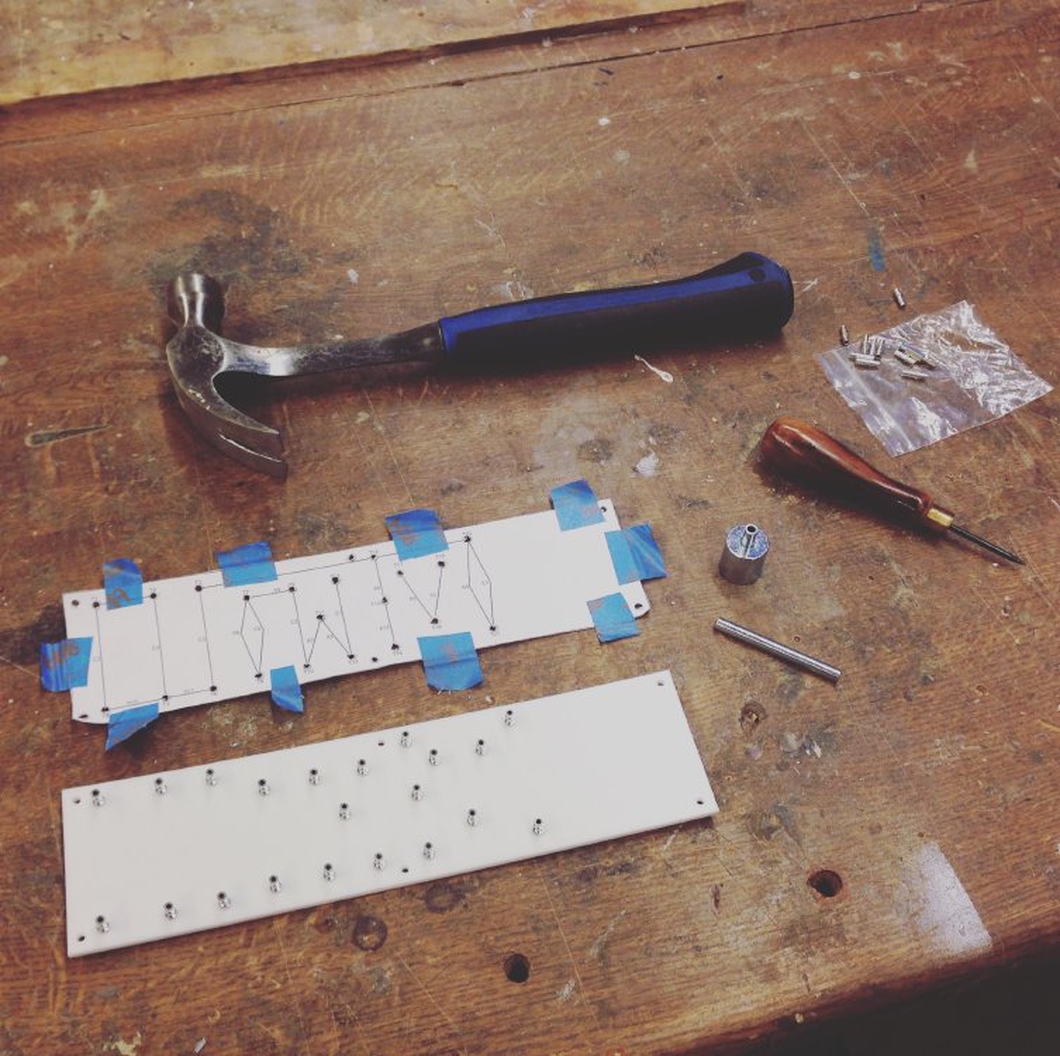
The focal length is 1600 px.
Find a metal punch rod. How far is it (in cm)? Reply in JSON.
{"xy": [776, 649], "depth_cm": 74.9}
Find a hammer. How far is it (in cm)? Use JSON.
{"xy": [466, 338], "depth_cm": 80.1}
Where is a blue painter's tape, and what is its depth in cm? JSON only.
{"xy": [451, 662], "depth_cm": 74.8}
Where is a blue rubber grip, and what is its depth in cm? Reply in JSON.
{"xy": [629, 316], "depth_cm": 81.0}
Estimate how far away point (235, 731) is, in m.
0.730
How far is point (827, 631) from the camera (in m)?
0.758
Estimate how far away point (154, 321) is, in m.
0.828
